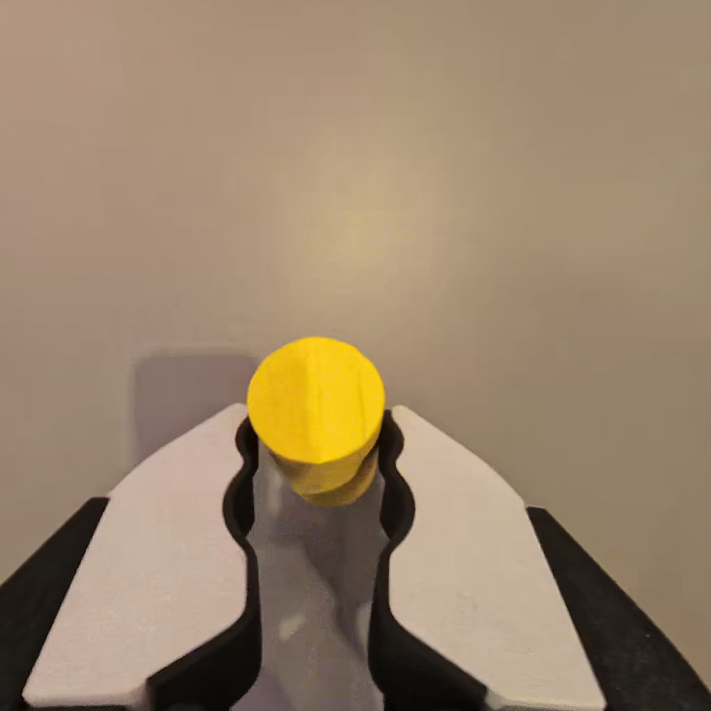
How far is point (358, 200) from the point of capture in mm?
185

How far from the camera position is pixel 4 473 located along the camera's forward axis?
0.569ft

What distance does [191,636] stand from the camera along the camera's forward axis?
0.062 meters

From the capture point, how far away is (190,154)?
0.580 ft

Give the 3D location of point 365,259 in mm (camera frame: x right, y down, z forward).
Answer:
(2, -31, 187)

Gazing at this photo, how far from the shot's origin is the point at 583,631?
6.8 centimetres

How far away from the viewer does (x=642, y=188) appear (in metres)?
0.197

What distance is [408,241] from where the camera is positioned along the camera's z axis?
7.41 inches

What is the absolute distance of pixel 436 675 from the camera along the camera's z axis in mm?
61

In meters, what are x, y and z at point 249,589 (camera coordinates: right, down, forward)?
(-0.016, 0.035, 0.071)

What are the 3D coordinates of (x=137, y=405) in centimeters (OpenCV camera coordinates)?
(-7.9, 1.9, 17.9)

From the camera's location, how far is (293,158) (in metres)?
0.181
